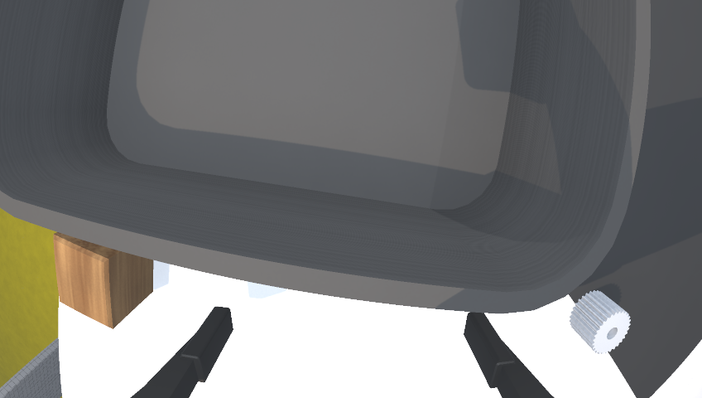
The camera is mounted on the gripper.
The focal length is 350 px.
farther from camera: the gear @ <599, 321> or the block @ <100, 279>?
the gear

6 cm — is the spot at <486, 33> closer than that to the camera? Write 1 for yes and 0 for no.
0

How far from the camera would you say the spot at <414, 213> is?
12.2 cm

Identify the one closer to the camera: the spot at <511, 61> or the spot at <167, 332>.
the spot at <511, 61>

